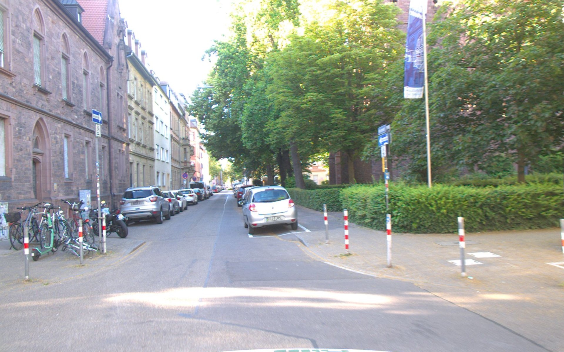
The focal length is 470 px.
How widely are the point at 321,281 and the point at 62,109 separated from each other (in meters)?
18.0

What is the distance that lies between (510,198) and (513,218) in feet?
1.77

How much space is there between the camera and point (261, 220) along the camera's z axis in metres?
15.5

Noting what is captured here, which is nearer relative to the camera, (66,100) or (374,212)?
(374,212)

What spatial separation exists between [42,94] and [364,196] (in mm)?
13906

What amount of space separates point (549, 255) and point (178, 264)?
733cm

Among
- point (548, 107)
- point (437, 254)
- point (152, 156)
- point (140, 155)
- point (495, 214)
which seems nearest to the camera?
point (437, 254)

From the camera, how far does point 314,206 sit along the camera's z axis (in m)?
25.0

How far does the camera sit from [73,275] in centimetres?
938

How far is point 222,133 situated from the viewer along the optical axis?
45563 mm

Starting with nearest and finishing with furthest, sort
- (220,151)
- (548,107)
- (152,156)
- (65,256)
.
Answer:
(65,256)
(548,107)
(152,156)
(220,151)

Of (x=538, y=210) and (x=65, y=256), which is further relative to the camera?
(x=538, y=210)

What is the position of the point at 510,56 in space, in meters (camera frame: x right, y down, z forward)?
(7.33, -3.67, 15.57)

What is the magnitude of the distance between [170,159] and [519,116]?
162ft

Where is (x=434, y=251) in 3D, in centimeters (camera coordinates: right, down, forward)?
(312, 158, 1004)

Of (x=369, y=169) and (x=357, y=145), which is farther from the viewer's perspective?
(x=369, y=169)

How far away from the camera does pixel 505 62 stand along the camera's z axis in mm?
16085

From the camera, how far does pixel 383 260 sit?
31.8 ft

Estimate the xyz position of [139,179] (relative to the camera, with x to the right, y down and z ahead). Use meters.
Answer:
(-12.44, 0.55, 40.18)

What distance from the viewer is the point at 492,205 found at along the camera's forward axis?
12.8m

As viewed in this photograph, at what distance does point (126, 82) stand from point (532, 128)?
28.7 meters

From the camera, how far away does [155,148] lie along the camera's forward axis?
46.6 meters

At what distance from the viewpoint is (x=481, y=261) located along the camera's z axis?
8871 millimetres
